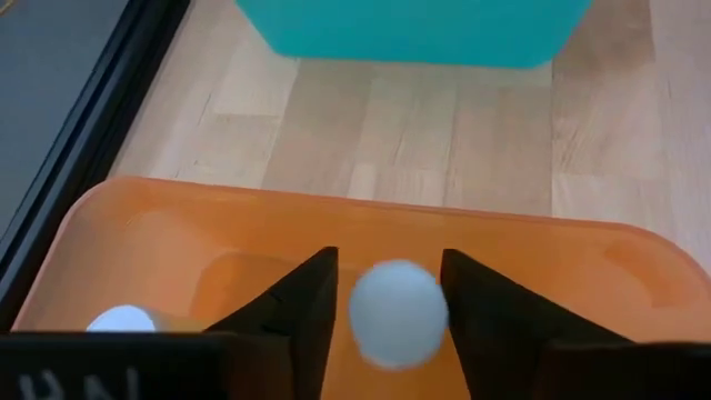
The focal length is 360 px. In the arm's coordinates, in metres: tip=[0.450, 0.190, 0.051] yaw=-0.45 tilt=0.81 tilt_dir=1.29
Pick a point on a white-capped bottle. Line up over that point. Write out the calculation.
White-capped bottle: pixel (398, 312)
Where the gripper would land: (391, 266)
Gap right in the picture ≈ 0.003 m
Gap up in the picture ≈ -0.015 m
Picture right, in the arm's axes = (cos(yaw), sin(yaw)) = (cos(-0.45), sin(-0.45)) = (0.900, -0.435)
Picture up, in the arm's axes = (-sin(yaw), cos(yaw)) = (0.435, 0.900)
Move = gap right × picture right + gap up × picture up = 0.003 × (0.900, -0.435) + (-0.015) × (0.435, 0.900) = (-0.004, -0.015) m
Goal = tip + move = (0.450, 0.190) + (-0.004, -0.015) = (0.446, 0.175) m
Distance to move = √((-0.004)² + (-0.015)²) = 0.016 m
Lined up to begin with (within 0.02 m)? 0.016 < 0.02, so yes
